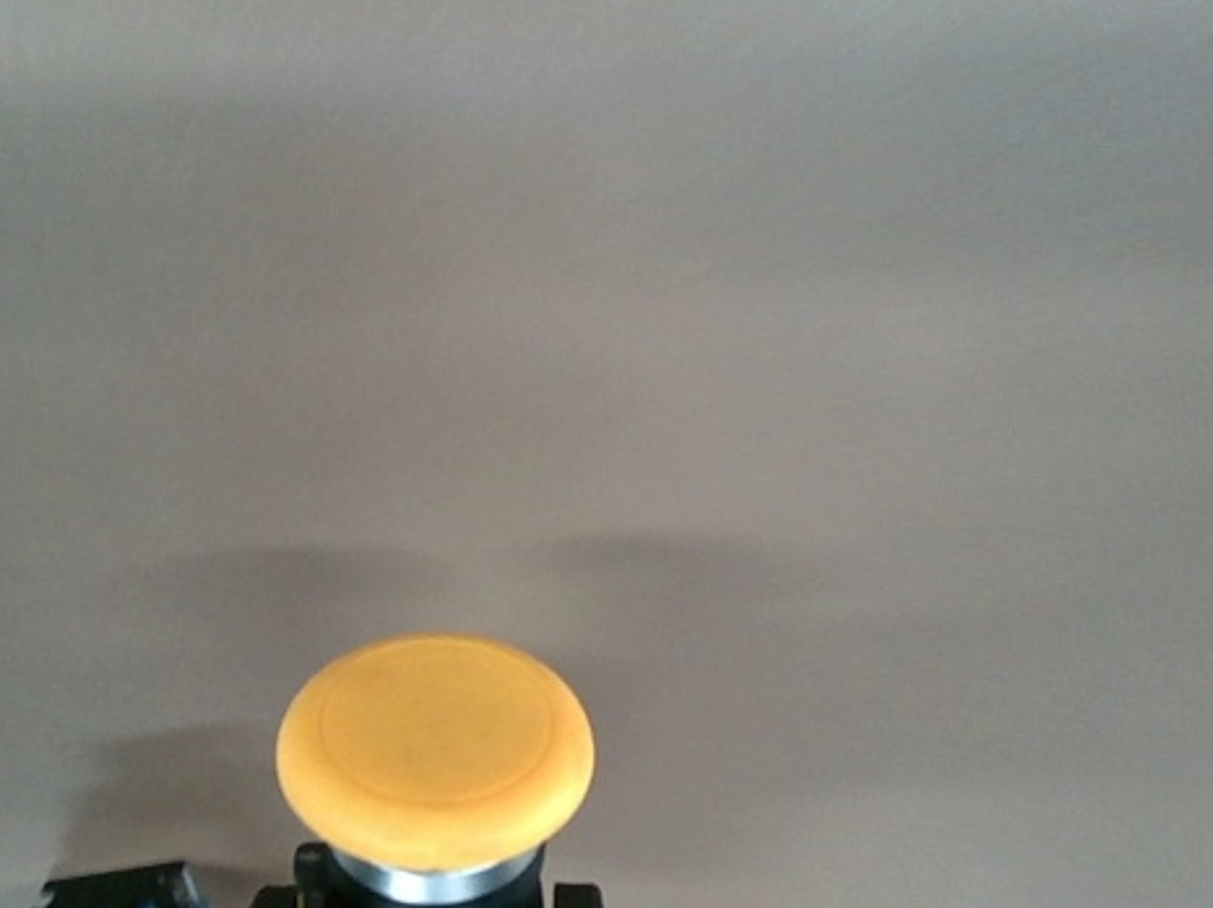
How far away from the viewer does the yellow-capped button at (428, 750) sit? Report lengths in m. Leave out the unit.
0.122
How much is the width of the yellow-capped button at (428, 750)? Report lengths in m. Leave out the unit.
0.039
